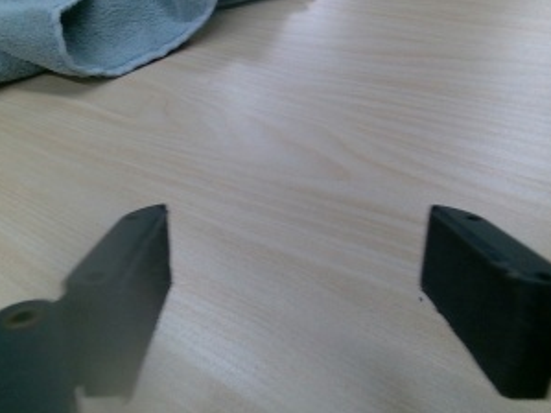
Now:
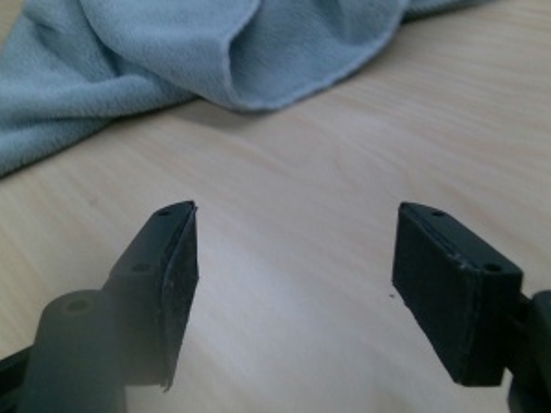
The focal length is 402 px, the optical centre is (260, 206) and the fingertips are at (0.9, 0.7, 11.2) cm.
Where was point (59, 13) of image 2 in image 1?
out of view
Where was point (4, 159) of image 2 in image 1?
out of view
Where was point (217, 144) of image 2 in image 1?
[59, 108]
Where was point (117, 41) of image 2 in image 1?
out of view
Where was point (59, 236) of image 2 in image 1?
out of view
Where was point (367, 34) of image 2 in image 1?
[194, 11]
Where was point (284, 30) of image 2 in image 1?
[122, 10]
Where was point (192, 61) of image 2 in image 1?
[26, 30]
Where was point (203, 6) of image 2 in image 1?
out of view
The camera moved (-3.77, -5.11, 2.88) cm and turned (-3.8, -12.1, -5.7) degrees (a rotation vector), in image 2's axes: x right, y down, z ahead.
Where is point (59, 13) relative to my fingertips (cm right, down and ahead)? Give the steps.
In image 1: out of view, so can't triangulate
Estimated depth ≈ 26.3 cm
Right of the camera ≈ -13.3 cm
Down from the camera ≈ -12.7 cm
From the fingertips = (right, down, depth) - fingertips = (-13.3, -12.7, 26.3) - (0.9, 0.7, 11.2) = (-14.2, -13.4, 15.1) cm
Between the fingers? no
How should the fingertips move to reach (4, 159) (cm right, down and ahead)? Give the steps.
In image 1: out of view, so can't triangulate
Estimated depth ≈ 24.8 cm
Right of the camera ≈ -16.0 cm
Down from the camera ≈ -2.9 cm
From the fingertips = (right, down, depth) - fingertips = (-16.0, -2.9, 24.8) - (0.9, 0.7, 11.2) = (-16.9, -3.6, 13.6) cm
Between the fingers? no
